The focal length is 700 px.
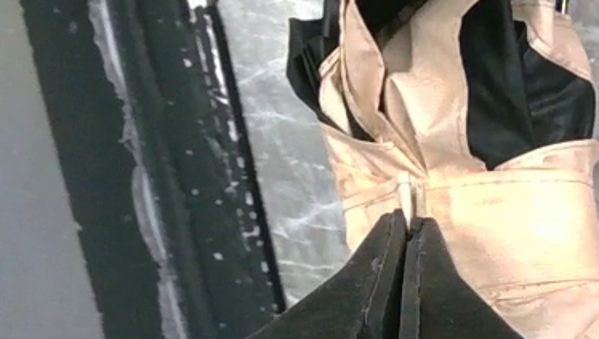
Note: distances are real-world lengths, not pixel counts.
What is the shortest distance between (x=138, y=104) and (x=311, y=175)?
0.381ft

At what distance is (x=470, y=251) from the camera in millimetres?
148

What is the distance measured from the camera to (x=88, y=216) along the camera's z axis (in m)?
0.463

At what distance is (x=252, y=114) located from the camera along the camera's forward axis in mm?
428

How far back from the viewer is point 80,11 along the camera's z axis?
0.452m

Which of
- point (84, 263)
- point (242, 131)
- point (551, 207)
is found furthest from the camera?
point (84, 263)

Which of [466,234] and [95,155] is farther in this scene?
[95,155]

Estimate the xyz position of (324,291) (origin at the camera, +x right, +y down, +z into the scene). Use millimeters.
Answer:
(4, 17, 101)

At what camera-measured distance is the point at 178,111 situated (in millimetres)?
442

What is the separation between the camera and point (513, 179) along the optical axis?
0.487 feet

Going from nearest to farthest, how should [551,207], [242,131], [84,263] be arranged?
[551,207] → [242,131] → [84,263]

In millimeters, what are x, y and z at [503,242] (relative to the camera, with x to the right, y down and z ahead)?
(45, 16, 148)

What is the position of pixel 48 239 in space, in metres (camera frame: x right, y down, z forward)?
(-0.153, 0.043, 0.474)

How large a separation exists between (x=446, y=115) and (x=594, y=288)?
0.052 meters

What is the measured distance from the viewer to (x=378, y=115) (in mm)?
151

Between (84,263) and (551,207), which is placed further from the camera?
(84,263)

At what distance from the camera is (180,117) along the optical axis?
441mm

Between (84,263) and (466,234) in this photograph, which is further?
(84,263)

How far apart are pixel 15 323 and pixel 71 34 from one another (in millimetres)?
189

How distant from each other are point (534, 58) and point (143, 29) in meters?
0.332

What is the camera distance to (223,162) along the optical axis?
1.432ft

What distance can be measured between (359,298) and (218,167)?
13.59 inches

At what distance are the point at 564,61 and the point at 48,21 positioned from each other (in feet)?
1.244
